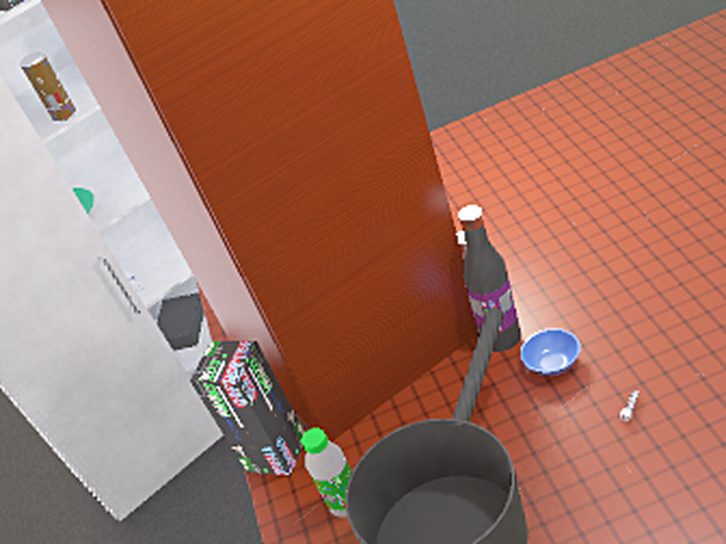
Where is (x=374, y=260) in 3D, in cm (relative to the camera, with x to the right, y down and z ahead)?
(1.6, -1.4, 117.6)

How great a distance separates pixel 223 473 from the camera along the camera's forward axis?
2.383 metres

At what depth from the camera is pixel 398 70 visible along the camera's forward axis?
1078 millimetres

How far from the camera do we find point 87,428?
2.199 meters

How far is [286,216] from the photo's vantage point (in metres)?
1.073

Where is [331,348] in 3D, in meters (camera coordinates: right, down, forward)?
(-0.041, 0.101, 1.198)

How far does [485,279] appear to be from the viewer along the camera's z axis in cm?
122.4

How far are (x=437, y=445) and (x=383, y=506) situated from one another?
105 mm

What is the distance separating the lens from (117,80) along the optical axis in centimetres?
101.5

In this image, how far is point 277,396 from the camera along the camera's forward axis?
3.996 ft

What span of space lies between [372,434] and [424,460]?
137 mm

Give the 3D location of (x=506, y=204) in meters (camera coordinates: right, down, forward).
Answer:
(0.246, -0.115, 1.569)

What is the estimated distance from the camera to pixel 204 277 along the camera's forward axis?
51.51 inches

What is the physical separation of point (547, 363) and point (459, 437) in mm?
224

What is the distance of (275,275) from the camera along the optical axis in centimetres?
109.9
